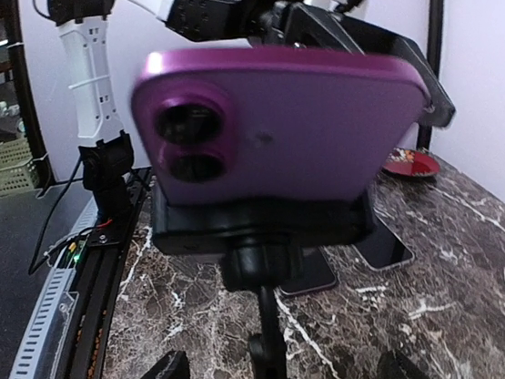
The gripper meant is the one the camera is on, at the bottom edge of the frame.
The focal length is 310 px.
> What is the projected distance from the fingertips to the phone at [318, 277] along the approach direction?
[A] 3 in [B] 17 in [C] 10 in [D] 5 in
[C]
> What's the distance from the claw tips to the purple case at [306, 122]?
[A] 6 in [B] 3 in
[B]
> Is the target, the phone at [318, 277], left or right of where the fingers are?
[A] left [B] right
[B]
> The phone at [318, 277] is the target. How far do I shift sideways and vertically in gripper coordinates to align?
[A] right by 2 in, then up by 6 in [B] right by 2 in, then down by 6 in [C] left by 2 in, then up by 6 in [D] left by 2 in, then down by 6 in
[B]
